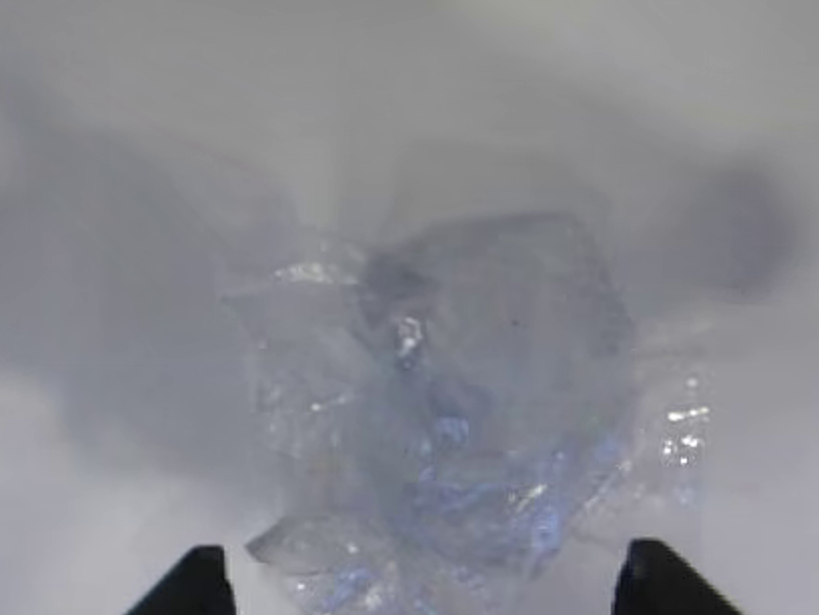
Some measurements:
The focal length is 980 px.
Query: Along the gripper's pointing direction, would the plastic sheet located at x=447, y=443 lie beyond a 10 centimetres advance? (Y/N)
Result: N
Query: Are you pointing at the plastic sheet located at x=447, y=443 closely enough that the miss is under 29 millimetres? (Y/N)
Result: Y
